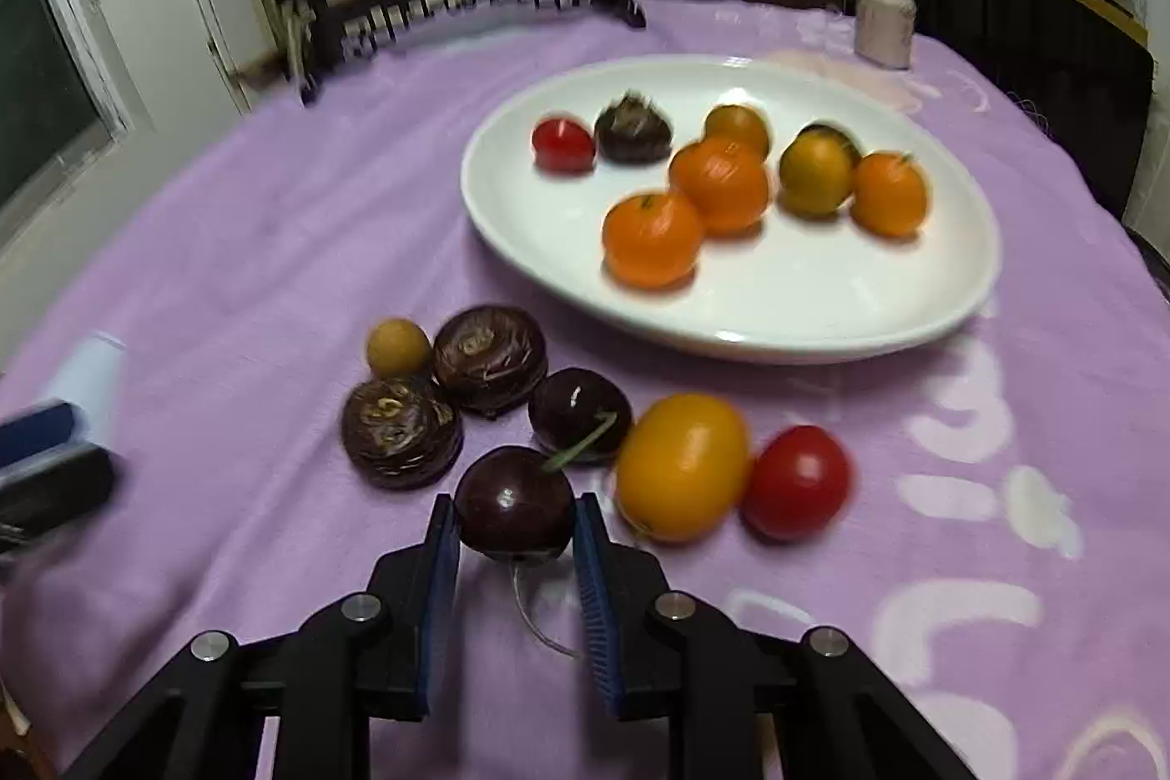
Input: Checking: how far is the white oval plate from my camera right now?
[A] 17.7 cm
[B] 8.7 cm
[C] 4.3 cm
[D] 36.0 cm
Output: [A]
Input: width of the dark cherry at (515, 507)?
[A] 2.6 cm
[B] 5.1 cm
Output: [A]
